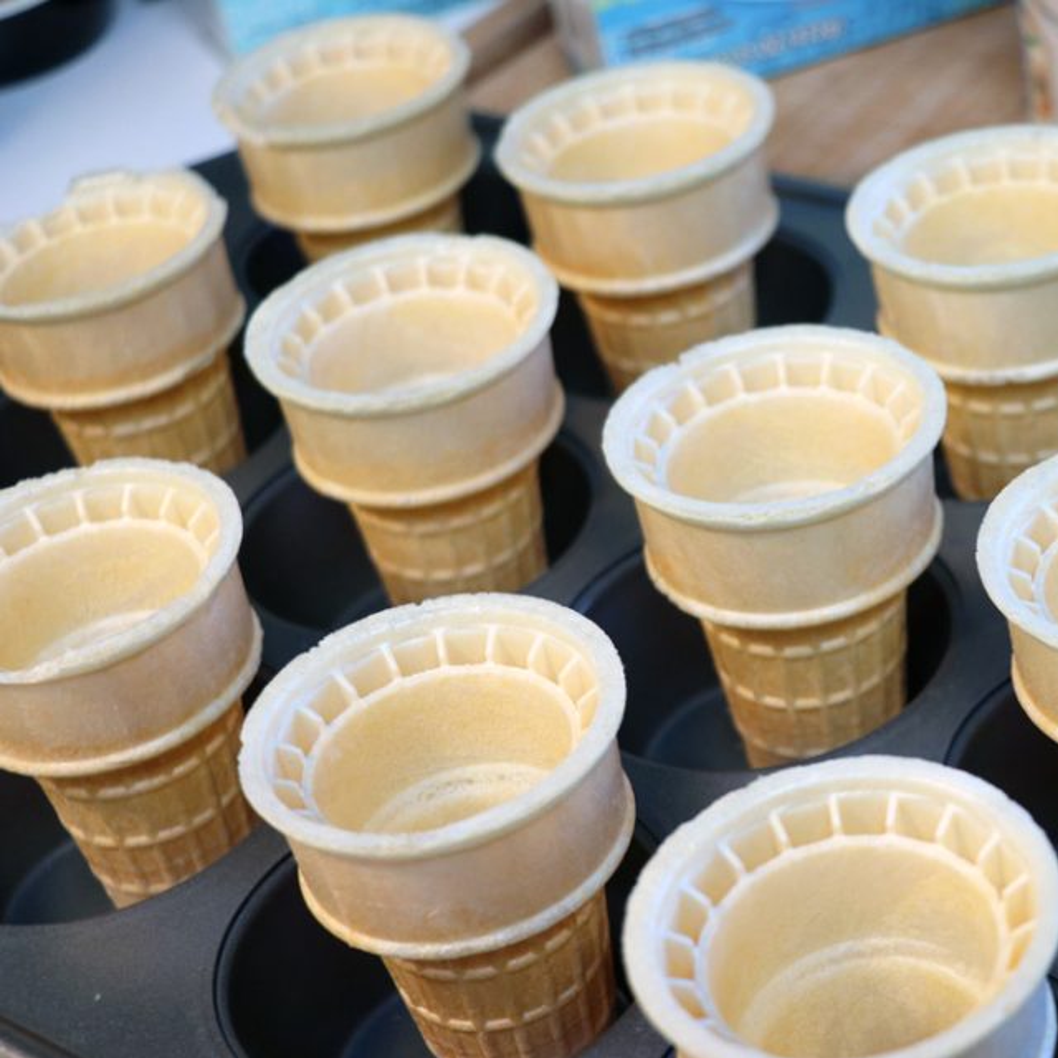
Q: Tell me the distance between the camera and the flat-bottom wafer cone seen at (x=513, y=1002). Give it in cm. Tell me briefly.
A: 41.2 cm, roughly.
Q: Find the distance between the cone rim seen at (x=402, y=627) and the flat-bottom wafer cone seen at (x=513, y=1002). Give it in cm. Tell me briefly.
A: Best guess: 5.5 cm.
